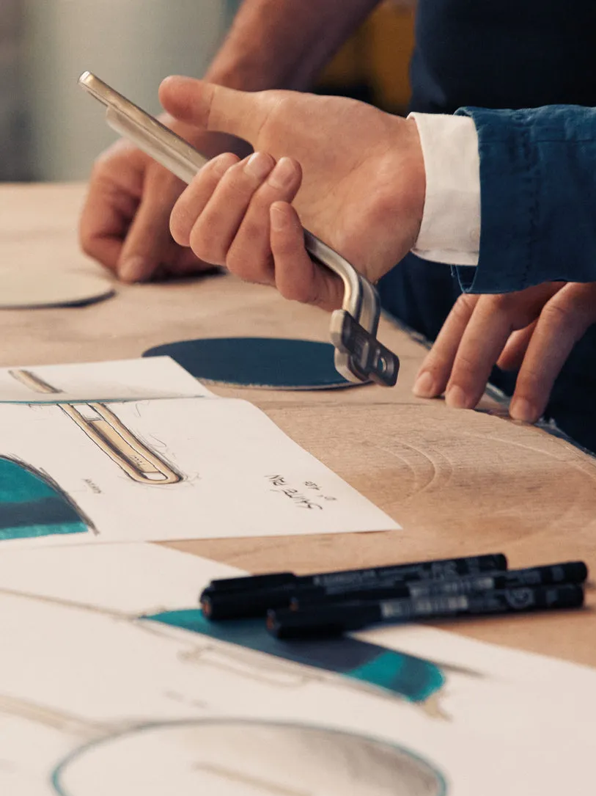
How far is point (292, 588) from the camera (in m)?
1.673
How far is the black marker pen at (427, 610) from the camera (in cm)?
166.9
